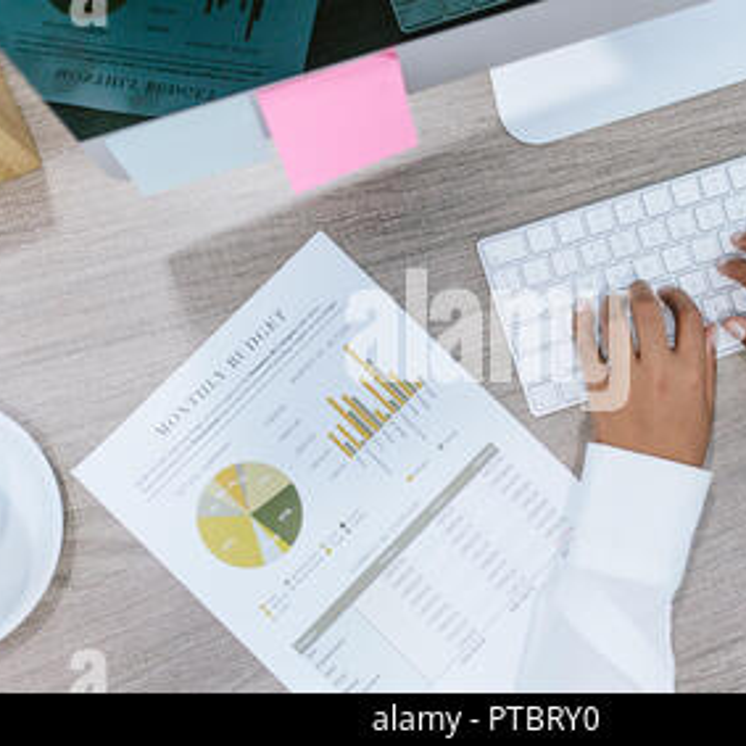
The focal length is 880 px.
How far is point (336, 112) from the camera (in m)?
0.53
